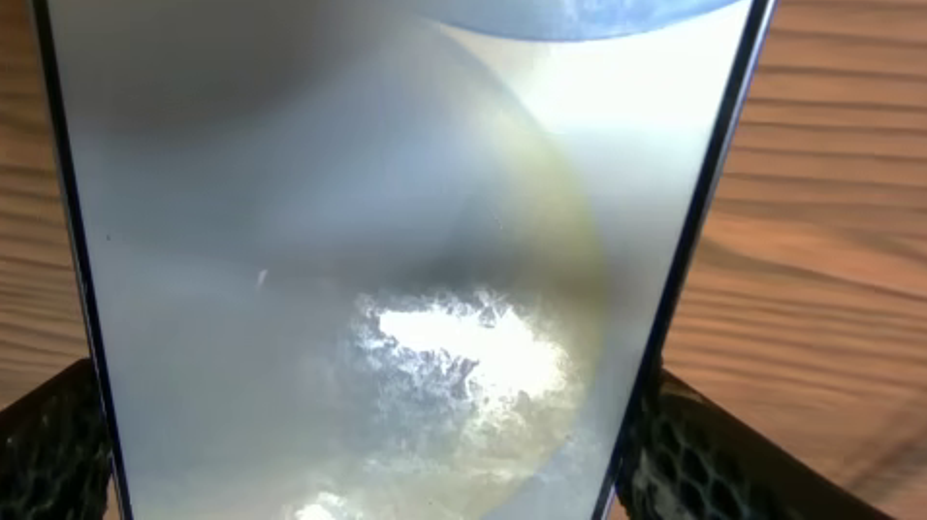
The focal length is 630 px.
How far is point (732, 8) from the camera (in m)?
0.062
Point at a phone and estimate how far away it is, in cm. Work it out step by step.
Pixel: (402, 28)
Endpoints: (61, 170), (718, 170)
Span in the image = 718 − 61 = 657 px
True span ≈ 7.4 cm
Distance from the camera = focal length × true span / span in the image = 630 × 7.4 / 657 = 7.1 cm
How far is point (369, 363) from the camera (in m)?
0.082
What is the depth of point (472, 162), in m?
0.070
